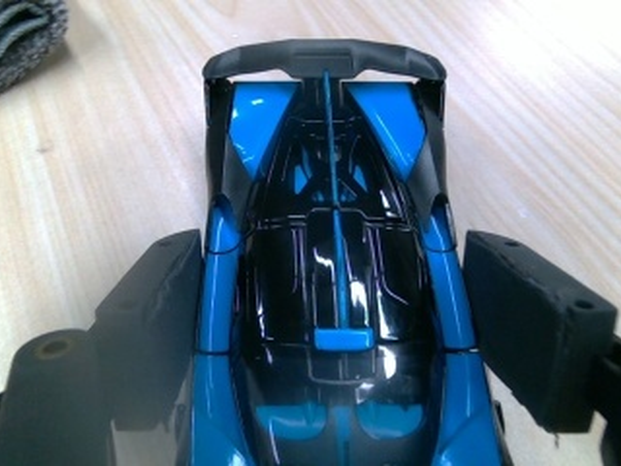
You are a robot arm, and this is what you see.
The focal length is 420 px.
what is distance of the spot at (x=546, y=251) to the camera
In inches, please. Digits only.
5.2

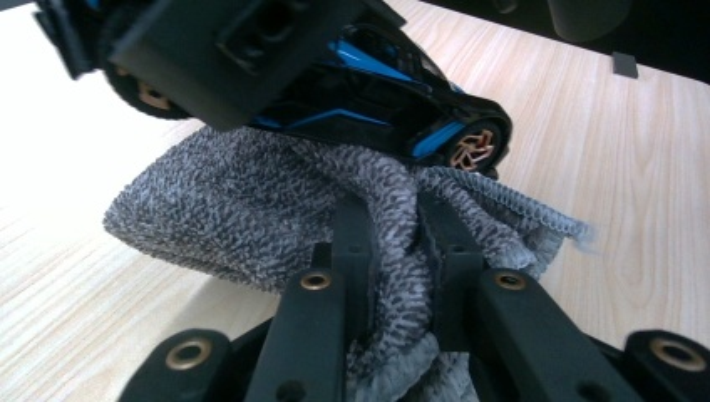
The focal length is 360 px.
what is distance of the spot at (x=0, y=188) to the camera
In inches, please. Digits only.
7.7

